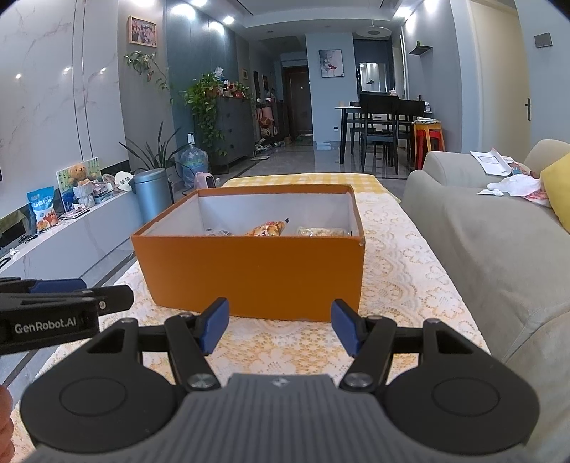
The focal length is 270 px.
Prompt: In this image, which is closer: the orange cardboard box located at (257,274) or the surface at (283,20)?
Response: the orange cardboard box located at (257,274)

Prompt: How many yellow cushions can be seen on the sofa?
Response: One

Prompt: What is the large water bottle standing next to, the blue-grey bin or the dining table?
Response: The blue-grey bin

Prompt: What's the camera's distance to the surface at (319,156)?
Response: approximately 3.93 metres

Prompt: How far is the surface at (240,152) from me, looking through this camera?
Response: approximately 3.52 metres

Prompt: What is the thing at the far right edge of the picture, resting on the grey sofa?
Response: It is a yellow cushion.

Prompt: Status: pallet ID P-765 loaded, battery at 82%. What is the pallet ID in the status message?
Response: The pallet ID is P-765.

